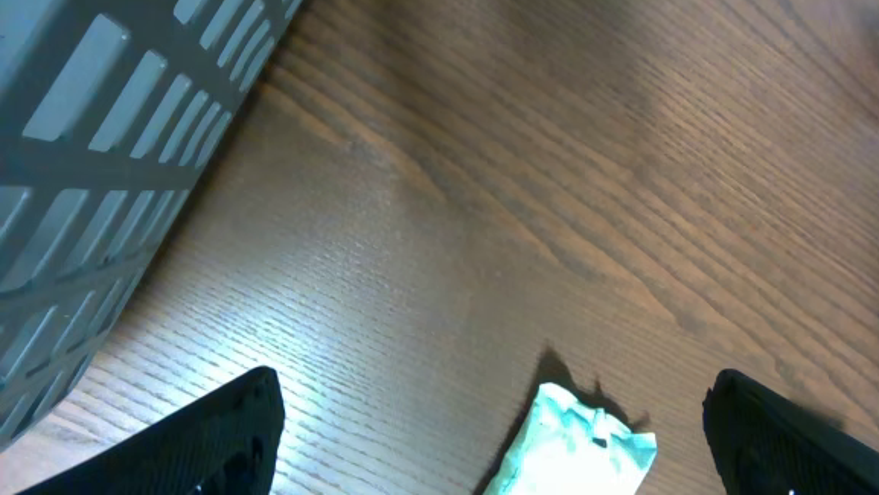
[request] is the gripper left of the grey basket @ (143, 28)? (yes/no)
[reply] No.
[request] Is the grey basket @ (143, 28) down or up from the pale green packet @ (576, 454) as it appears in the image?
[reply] Up.
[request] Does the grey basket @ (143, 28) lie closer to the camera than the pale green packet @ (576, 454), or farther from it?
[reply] Closer.
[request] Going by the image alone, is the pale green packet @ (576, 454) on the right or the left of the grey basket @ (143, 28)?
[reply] Right.
